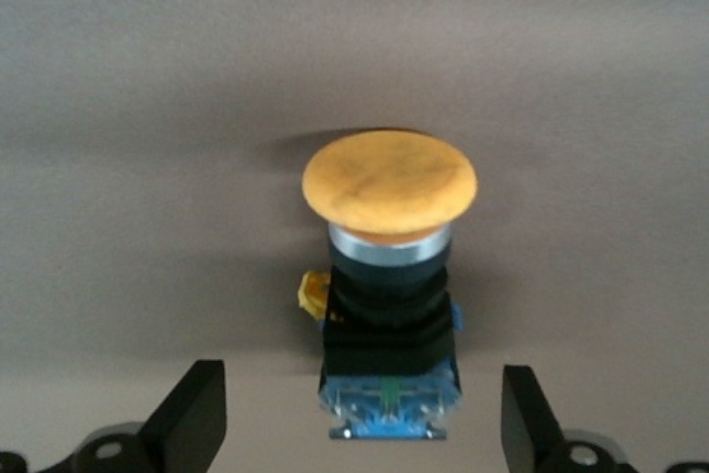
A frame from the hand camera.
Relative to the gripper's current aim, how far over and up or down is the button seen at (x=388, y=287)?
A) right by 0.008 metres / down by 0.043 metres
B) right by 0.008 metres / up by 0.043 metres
B)
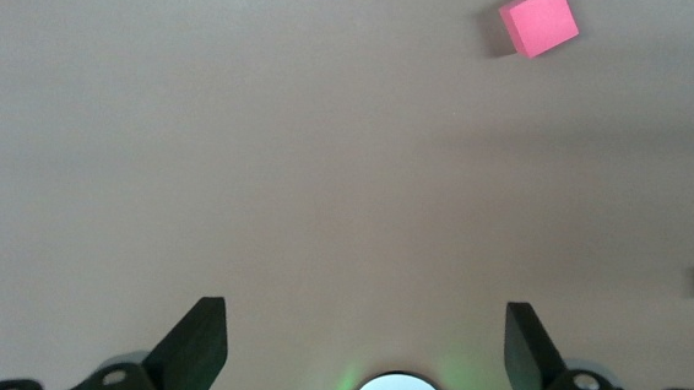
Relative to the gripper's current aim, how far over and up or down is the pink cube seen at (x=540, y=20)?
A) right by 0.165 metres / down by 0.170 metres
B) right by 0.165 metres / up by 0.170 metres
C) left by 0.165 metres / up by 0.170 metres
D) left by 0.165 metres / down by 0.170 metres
B)
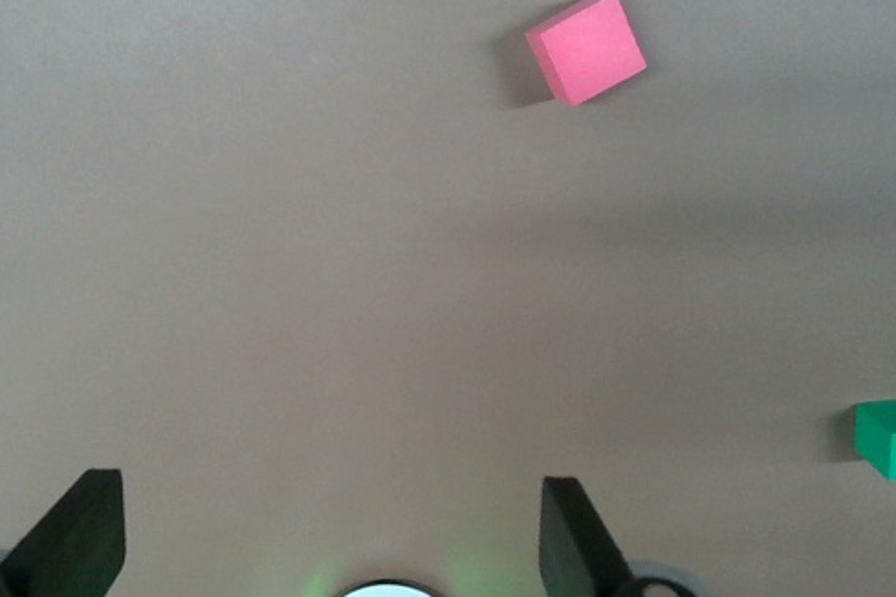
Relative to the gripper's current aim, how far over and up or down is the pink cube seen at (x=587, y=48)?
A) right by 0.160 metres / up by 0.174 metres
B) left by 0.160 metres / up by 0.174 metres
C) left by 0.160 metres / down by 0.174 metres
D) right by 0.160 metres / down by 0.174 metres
A)
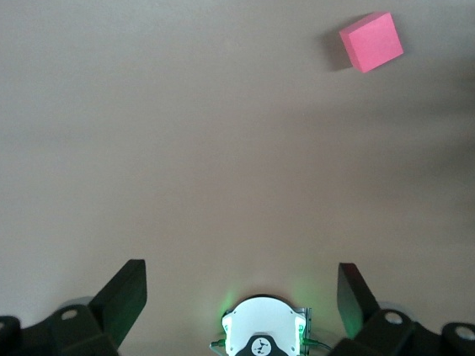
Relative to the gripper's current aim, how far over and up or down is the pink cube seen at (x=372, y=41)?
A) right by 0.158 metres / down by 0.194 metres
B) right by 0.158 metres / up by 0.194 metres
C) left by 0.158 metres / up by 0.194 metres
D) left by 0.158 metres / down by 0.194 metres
B)
